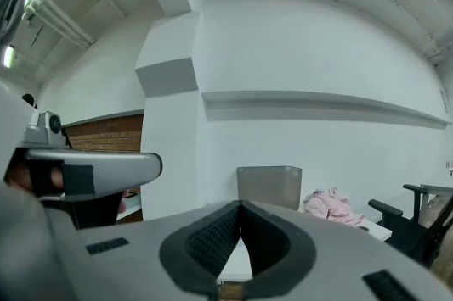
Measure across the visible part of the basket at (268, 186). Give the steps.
True span ≈ 33.6 cm
Opposite edges: (237, 184), (300, 188)
Apparent span = sqrt((300 - 237)^2 + (188 - 184)^2) = 63 px
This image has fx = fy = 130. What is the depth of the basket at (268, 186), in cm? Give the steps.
Depth = focal length * true span / apparent span = 130 * 33.6 / 63 = 69.3 cm
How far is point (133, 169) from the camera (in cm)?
6.6
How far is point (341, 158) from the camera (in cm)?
85.6
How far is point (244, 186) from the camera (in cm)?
65.6
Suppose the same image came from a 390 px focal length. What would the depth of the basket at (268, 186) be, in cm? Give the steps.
Depth = focal length * true span / apparent span = 390 * 33.6 / 63 = 208.0 cm
